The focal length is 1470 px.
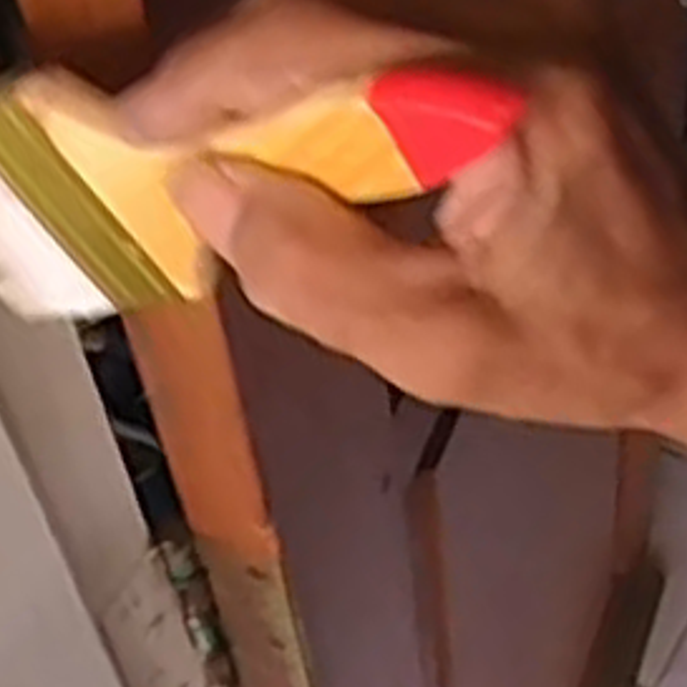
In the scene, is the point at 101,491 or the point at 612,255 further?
the point at 101,491

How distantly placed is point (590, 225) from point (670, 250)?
0.87 inches

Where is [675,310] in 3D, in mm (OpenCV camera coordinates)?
(62, -6, 272)

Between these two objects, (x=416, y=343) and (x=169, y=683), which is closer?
(x=416, y=343)

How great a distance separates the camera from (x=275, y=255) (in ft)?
0.840

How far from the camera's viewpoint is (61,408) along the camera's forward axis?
1.419ft

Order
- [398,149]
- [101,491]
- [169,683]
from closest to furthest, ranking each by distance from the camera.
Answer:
[398,149]
[101,491]
[169,683]

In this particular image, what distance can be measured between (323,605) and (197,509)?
0.299 feet

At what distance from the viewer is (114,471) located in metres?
0.469

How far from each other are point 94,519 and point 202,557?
2.58 inches

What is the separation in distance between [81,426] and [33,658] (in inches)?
2.84

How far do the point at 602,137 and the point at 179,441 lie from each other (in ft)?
0.832

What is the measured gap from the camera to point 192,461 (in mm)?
475

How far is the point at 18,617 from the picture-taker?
1.439 feet

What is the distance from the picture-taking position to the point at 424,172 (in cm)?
24.1

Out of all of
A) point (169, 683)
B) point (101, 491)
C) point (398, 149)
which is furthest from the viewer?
point (169, 683)

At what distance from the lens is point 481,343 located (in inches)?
10.25

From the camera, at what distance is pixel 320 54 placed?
0.809 ft

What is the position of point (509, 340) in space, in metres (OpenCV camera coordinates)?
(0.030, 0.000, 0.261)

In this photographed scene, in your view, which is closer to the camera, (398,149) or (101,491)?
(398,149)

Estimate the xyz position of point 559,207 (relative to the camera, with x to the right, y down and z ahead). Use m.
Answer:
(0.037, -0.023, 0.248)

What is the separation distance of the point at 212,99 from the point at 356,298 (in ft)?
0.145

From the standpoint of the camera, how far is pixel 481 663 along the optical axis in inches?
55.77
